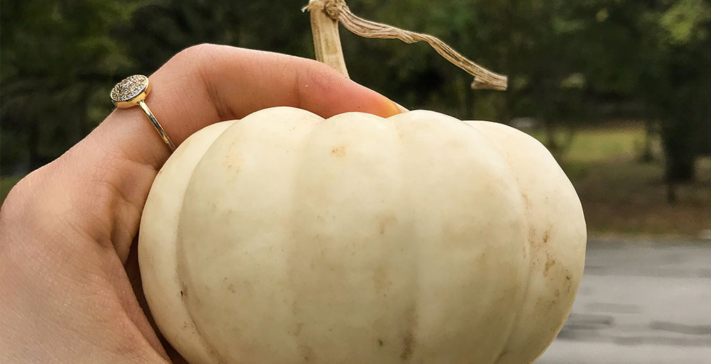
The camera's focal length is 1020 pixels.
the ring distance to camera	0.233 metres
